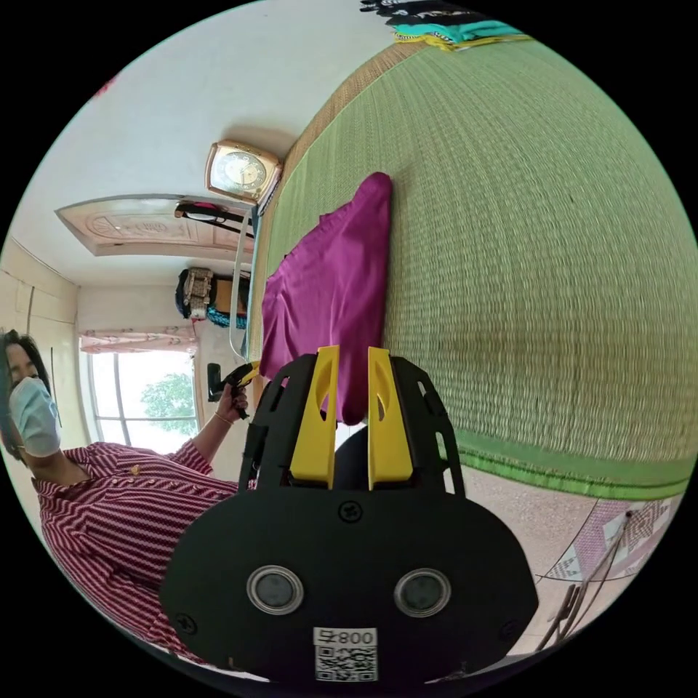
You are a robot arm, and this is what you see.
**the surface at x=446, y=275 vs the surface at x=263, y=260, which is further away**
surface at x=263, y=260

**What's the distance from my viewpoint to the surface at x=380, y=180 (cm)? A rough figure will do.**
15

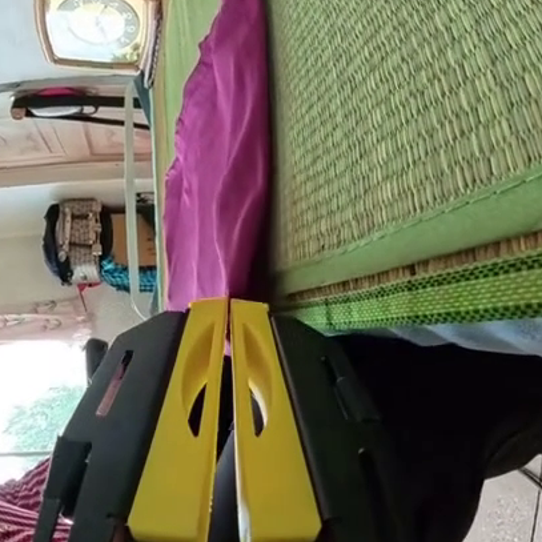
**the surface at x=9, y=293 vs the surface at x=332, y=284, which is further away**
surface at x=9, y=293

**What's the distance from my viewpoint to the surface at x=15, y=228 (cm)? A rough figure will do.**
199

